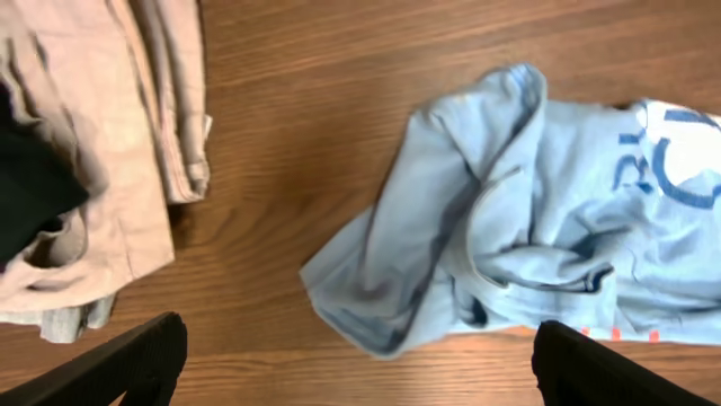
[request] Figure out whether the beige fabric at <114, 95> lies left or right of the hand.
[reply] Left.
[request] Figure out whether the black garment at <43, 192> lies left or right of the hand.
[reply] Left.
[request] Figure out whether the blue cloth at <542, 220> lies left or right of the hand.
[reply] Right.
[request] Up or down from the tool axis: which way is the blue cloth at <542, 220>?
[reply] Down.
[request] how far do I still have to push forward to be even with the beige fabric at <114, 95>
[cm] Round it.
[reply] 15 cm.
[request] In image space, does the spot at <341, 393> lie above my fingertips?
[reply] No.
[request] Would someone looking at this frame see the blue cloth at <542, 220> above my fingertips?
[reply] Yes.
